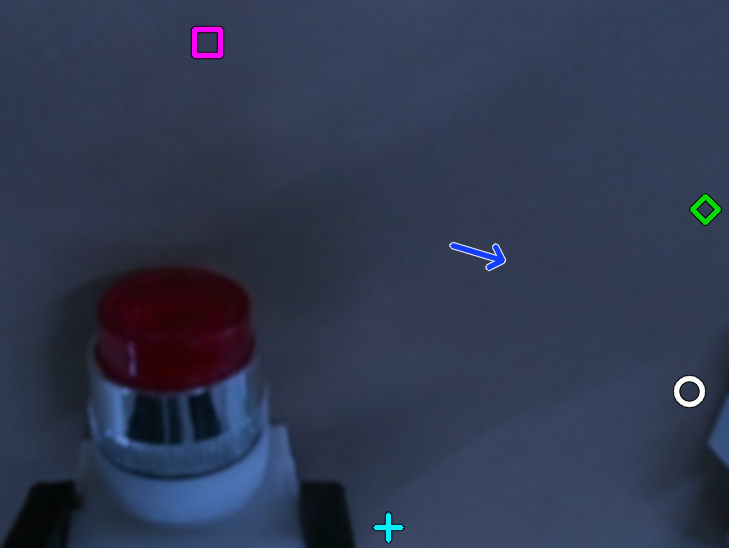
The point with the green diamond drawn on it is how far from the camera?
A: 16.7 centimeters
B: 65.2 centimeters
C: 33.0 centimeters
A
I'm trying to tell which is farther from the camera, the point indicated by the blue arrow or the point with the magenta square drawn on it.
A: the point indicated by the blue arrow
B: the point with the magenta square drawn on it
A
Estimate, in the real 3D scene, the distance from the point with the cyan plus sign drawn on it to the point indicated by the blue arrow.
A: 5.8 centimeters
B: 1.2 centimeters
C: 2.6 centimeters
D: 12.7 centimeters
A
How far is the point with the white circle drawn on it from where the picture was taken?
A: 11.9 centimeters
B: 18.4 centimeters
B
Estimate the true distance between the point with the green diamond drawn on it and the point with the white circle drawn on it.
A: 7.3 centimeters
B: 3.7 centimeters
B
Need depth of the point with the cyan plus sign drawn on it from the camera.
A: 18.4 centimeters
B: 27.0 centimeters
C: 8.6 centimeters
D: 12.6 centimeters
A
